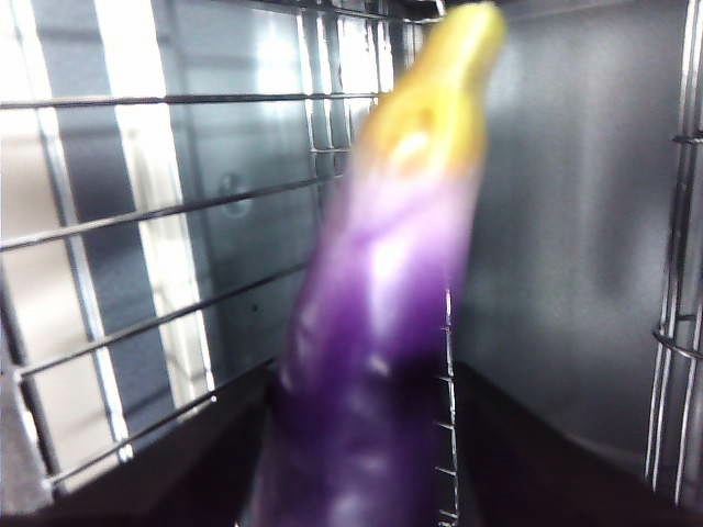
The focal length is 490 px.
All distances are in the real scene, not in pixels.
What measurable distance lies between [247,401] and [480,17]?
101mm

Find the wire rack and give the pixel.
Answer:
(143,326)

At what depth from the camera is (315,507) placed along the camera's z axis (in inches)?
4.17

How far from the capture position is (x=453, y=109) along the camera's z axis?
0.111 m

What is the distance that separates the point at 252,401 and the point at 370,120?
0.070 meters

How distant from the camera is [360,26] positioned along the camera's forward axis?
23.1cm

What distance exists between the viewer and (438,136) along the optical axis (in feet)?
0.359

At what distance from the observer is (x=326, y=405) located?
0.107 metres

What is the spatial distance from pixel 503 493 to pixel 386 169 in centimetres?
6.9

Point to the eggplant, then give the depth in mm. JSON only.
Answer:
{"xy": [379, 318], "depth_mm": 109}

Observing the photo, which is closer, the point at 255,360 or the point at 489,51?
the point at 489,51

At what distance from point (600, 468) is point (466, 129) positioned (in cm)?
7.2

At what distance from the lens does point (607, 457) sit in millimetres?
243

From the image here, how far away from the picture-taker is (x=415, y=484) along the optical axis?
0.111m

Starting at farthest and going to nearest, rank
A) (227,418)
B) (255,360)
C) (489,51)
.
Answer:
1. (255,360)
2. (489,51)
3. (227,418)

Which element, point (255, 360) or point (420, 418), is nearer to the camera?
point (420, 418)

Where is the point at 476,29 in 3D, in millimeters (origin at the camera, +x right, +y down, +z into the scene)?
(27, -54, 115)

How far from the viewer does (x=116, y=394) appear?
0.568ft

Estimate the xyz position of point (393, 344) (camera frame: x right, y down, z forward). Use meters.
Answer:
(0.007, 0.018, 0.109)
